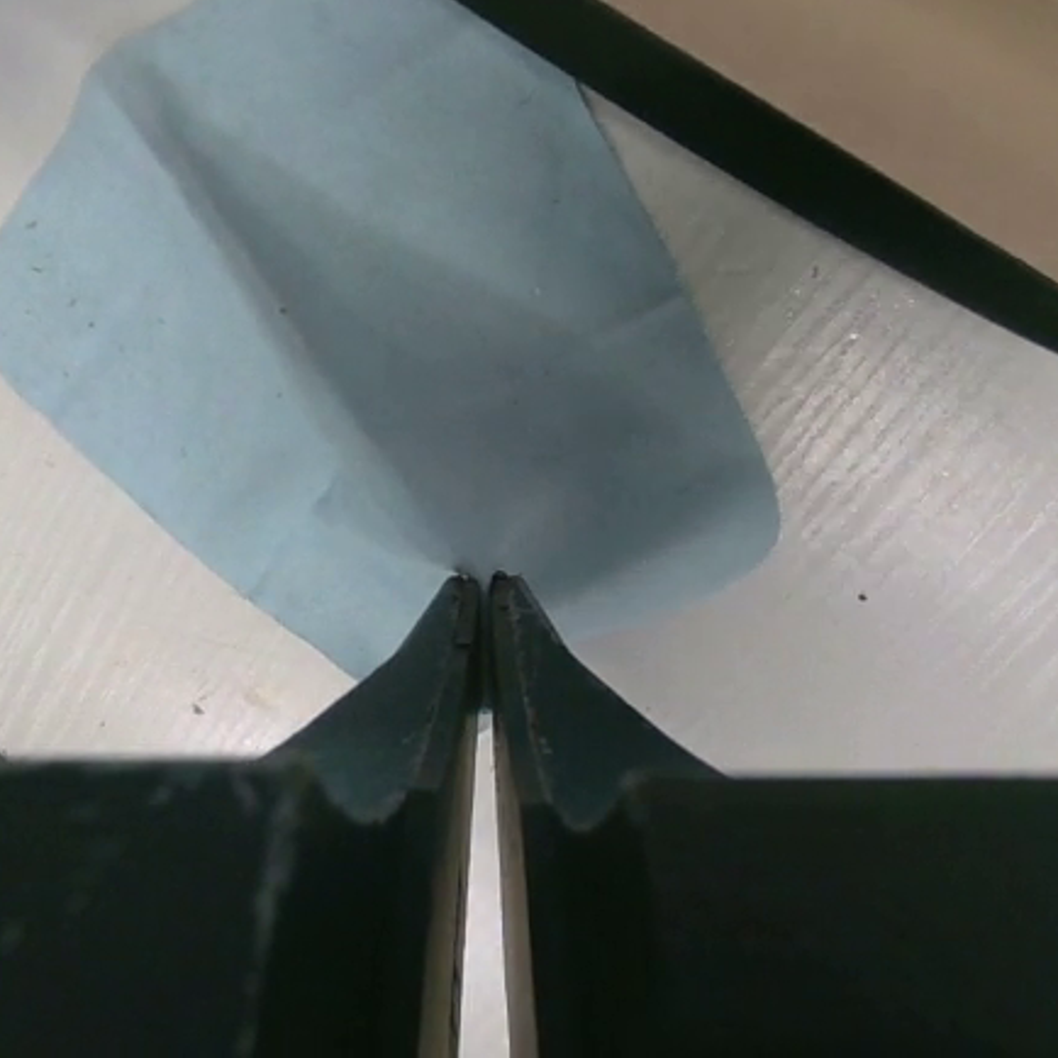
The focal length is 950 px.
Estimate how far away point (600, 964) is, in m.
0.037
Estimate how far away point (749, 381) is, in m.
0.164
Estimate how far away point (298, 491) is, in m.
0.184
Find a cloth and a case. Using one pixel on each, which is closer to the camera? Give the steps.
Cloth: at (369, 303), depth ≈ 17.3 cm
Case: at (930, 84), depth ≈ 14.9 cm
Compare the depths: 14.9 < 17.3
Closer to the camera: case
